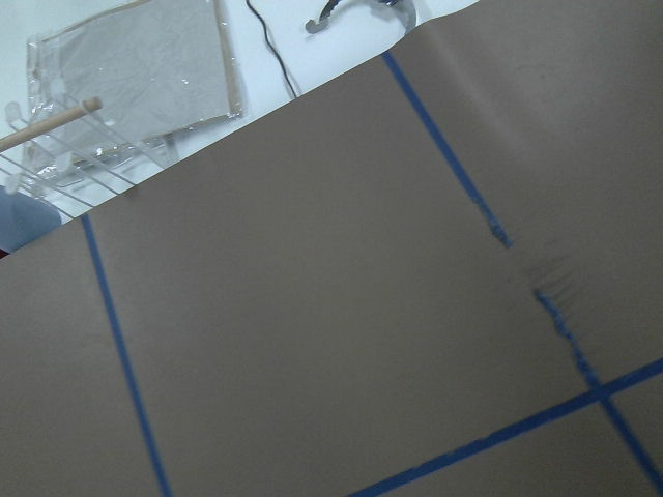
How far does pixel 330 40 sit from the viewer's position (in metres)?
0.681

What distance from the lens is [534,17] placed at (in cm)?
50.3

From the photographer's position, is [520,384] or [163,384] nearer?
[520,384]

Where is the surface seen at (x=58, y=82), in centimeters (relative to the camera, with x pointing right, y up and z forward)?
(-44.3, 27.4, 77.7)

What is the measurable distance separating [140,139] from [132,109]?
2.24 inches

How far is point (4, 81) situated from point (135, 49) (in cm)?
26.3

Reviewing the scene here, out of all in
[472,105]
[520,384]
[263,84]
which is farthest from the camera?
[263,84]

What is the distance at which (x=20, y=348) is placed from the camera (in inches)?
21.67

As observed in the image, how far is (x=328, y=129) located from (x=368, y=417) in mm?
300

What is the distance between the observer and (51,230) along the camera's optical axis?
1.947ft

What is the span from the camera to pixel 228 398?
47.7 centimetres

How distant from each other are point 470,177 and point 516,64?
0.431 feet

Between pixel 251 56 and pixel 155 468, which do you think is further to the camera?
pixel 251 56

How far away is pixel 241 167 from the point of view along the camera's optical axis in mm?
541

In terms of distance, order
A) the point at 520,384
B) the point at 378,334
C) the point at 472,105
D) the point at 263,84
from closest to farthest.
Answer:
the point at 520,384 → the point at 378,334 → the point at 472,105 → the point at 263,84

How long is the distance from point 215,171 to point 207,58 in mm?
262

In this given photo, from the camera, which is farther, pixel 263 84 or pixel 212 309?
pixel 263 84

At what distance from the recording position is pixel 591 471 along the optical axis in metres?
0.388

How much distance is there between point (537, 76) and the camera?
1.594 feet

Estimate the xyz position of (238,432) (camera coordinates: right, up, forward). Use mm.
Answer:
(-90, -175, 466)

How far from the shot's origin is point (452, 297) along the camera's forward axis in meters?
0.450

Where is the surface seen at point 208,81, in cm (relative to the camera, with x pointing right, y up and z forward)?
(-17.9, 24.8, 70.1)

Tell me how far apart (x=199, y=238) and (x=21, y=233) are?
237 millimetres
